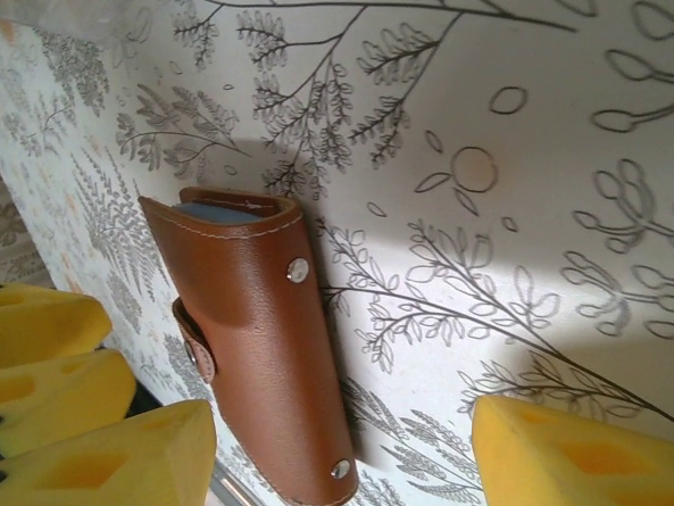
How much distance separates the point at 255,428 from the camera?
145 mm

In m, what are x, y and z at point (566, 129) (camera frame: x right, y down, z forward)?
(0.035, -0.019, 0.067)

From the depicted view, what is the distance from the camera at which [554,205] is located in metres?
0.073

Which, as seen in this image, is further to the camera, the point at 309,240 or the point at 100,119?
the point at 100,119

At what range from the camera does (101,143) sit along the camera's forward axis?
0.225 meters

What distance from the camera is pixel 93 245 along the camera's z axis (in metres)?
0.338

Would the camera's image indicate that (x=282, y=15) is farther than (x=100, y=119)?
No

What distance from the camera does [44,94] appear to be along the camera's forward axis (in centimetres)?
26.3

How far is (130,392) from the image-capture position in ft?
0.427

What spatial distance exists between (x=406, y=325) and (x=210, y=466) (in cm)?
5.5

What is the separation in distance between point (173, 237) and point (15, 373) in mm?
52

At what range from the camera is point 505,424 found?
0.255ft

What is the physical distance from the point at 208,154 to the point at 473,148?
9.8cm

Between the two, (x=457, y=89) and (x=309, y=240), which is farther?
(x=309, y=240)

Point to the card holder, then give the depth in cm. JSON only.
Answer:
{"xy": [257, 353], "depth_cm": 12.5}

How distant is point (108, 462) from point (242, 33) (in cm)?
9.8

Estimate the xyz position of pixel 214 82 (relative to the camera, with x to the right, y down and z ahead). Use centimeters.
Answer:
(-3.6, -5.0, 12.9)

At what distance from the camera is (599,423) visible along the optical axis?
75 millimetres
